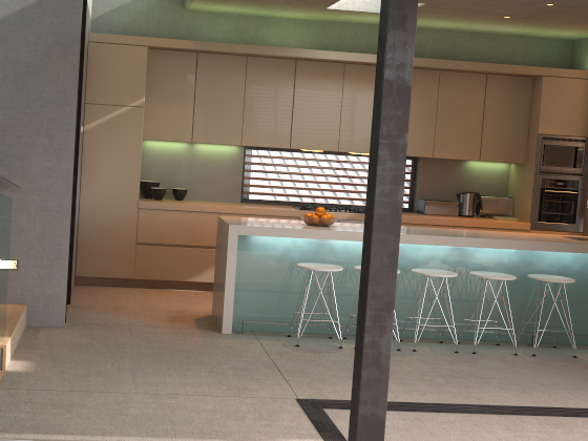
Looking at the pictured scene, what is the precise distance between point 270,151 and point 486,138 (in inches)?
92.7

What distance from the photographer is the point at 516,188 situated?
10.6 metres

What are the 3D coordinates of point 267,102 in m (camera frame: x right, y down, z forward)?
(-0.29, -1.25, 9.78)

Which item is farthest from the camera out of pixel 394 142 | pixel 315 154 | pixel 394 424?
pixel 315 154

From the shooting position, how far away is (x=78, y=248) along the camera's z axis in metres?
9.33

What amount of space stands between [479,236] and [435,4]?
2.22 meters

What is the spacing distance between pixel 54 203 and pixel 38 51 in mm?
1198

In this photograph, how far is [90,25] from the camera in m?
9.73

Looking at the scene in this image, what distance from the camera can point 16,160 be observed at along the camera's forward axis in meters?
7.16

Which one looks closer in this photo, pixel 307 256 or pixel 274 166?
pixel 307 256

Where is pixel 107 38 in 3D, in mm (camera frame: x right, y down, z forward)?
(-1875, -1836, 9179)

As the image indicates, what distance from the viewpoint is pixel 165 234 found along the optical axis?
31.1 ft

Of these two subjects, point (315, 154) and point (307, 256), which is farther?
point (315, 154)

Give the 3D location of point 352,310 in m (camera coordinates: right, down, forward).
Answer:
(0.47, 0.74, 7.76)

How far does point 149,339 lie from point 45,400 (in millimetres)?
1855

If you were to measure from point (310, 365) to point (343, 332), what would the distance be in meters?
1.26

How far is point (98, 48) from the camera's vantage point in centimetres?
917

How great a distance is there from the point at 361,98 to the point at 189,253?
248 centimetres

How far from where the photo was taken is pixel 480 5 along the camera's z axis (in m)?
8.59

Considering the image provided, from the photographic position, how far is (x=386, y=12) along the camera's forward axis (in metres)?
3.82

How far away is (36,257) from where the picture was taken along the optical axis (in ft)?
23.8

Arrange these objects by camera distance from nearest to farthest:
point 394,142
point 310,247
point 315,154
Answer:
point 394,142, point 310,247, point 315,154
